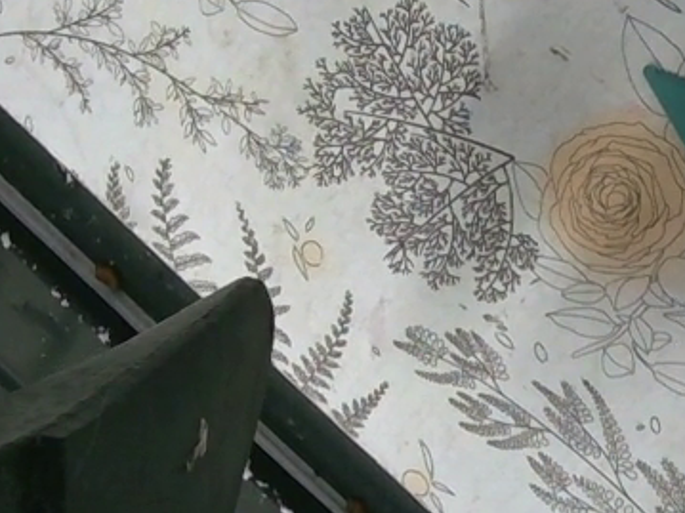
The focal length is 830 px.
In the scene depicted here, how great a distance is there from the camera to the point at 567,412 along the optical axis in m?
0.216

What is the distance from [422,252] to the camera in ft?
0.744

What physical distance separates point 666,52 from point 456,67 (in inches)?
2.12

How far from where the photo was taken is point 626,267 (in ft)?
0.654

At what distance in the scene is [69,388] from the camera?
0.101 m

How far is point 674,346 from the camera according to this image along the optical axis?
0.649 ft

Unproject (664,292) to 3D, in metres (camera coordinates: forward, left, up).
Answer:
(0.196, -0.080, -0.009)

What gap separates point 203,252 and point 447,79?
97 millimetres

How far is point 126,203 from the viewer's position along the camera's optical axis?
27.4 cm

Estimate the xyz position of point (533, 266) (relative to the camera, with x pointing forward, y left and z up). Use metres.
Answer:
(0.212, -0.050, -0.003)

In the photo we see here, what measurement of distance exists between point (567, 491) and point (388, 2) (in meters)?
0.140

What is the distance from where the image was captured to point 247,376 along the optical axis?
0.142m

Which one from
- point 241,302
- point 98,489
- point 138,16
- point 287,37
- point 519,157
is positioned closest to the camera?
point 98,489

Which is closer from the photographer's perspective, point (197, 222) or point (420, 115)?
point (420, 115)

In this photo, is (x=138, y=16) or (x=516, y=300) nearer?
(x=516, y=300)

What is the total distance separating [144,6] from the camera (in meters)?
0.254

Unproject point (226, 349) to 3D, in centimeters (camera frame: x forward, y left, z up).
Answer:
(13.0, 1.7, -1.4)

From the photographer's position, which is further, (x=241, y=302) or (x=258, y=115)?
(x=258, y=115)

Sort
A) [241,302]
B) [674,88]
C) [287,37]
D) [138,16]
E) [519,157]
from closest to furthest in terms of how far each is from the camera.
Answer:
[241,302]
[674,88]
[519,157]
[287,37]
[138,16]

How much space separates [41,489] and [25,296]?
0.237 meters

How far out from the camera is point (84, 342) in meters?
0.295

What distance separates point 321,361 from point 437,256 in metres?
0.051

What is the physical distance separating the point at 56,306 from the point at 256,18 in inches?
4.95
